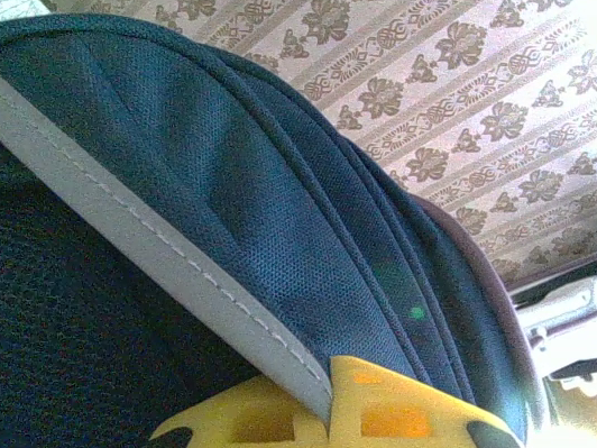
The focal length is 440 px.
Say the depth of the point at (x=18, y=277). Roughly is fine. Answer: 9 centimeters
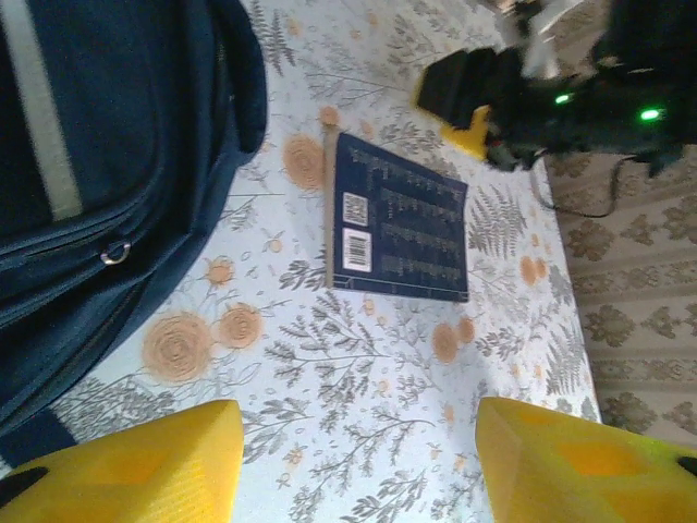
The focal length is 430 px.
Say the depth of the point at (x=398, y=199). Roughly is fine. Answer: 39 centimeters
